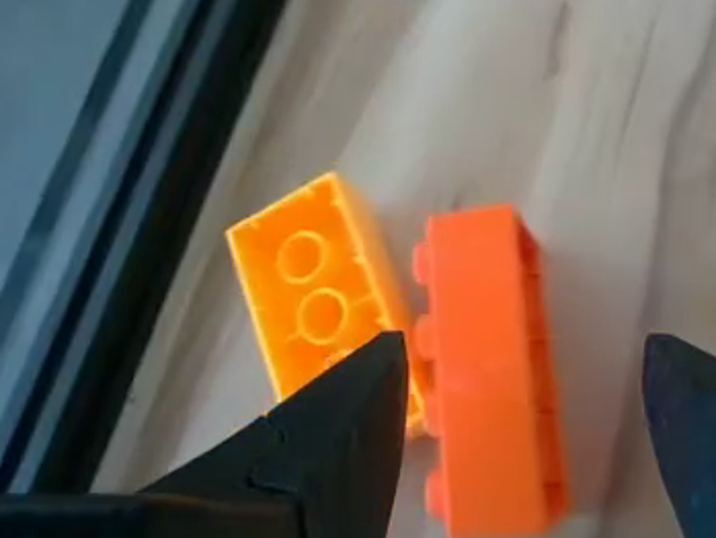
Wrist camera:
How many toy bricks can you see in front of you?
Two toy bricks
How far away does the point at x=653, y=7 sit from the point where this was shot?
Close to 16 cm.
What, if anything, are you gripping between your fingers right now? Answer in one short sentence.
Nothing is gripped, as the fingers are still open with a gap between them.
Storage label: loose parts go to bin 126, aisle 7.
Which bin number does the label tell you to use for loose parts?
Bin 126
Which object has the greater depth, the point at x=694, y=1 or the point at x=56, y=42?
That would be the point at x=56, y=42.
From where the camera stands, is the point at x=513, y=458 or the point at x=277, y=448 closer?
Pretty sure it's the point at x=277, y=448.
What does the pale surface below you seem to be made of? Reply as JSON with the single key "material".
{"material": "wood"}
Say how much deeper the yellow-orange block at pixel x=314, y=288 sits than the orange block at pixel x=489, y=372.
Roughly 3 cm.
